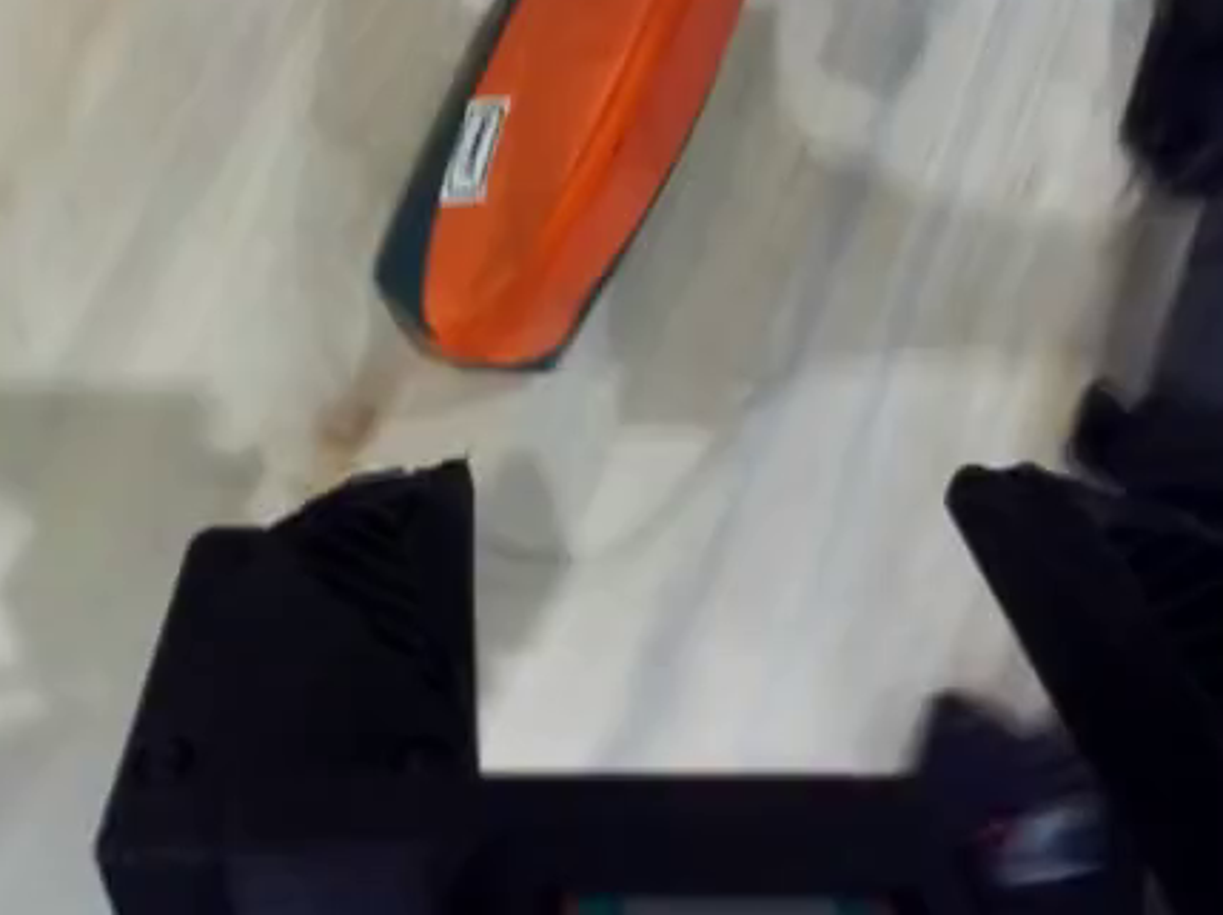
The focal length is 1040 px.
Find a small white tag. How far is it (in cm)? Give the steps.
Location: (480, 149)
Opposite edges: (458, 207), (489, 95)
Apparent span = sqrt((489 - 458)**2 + (207 - 95)**2) = 116 px
Physical span ~ 4.0 cm
Distance from the camera = focal length * physical span / apparent span = 1040 * 4.0 / 116 = 35.9 cm
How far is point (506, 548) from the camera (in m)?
0.390
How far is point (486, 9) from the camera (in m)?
0.407
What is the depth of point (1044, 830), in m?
0.469
